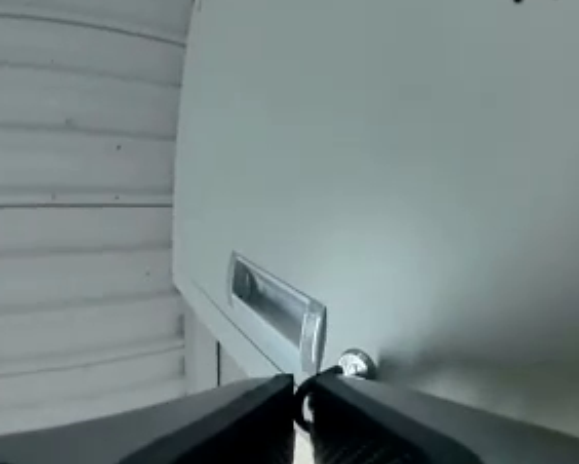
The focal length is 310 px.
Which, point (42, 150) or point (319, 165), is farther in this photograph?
point (42, 150)

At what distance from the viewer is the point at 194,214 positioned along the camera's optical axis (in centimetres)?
30.8

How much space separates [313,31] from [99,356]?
164.2cm

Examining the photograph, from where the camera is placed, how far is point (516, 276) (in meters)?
0.094

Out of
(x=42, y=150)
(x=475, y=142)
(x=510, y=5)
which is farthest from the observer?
(x=42, y=150)

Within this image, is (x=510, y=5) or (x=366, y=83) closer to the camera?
(x=510, y=5)

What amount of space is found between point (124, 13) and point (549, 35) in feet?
5.068

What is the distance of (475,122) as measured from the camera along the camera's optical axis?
0.102m

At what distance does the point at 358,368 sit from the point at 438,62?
0.440 ft

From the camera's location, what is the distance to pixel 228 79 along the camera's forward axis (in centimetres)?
23.6

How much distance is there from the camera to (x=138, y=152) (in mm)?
1269

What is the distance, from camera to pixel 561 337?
0.270ft

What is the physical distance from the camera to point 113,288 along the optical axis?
4.322ft

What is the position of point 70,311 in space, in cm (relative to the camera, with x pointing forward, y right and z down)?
(121.7, -97.3, 35.1)

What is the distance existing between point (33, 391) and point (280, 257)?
1697 mm

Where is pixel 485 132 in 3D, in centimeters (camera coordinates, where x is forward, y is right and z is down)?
(10.0, 7.3, -3.7)

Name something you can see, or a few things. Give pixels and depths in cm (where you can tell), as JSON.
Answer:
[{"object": "grey locker door", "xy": [567, 167], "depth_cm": 6.8}, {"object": "key", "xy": [304, 405]}]

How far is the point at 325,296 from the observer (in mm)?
150
